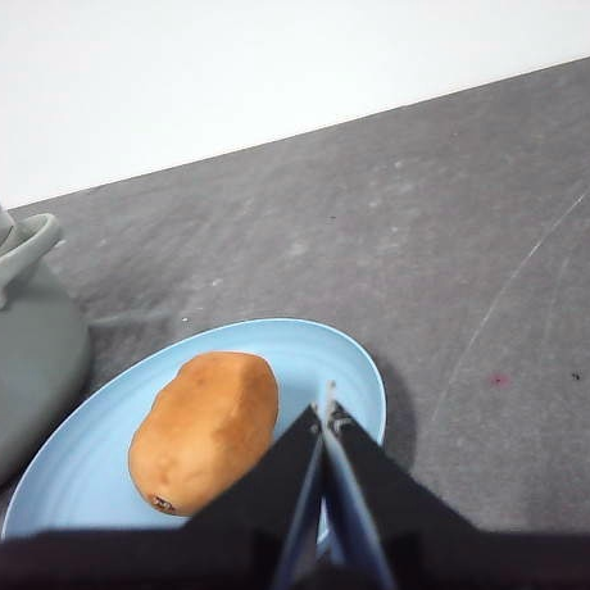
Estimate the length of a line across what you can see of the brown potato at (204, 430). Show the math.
True size ≈ 8.5 cm
Edge pixels: (145, 498), (266, 361)
Size in the image = √((266 - 145)² + (498 - 361)²) = 183 px
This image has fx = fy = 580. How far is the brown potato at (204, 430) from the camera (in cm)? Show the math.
Distance from the camera = focal length × true size / size in the image = 580 × 8.5 / 183 = 26.9 cm
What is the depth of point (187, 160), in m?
0.849
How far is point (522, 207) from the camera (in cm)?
43.9
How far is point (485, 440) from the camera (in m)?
0.273
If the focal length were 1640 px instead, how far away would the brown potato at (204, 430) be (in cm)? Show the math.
Distance from the camera = focal length × true size / size in the image = 1640 × 8.5 / 183 = 76.2 cm
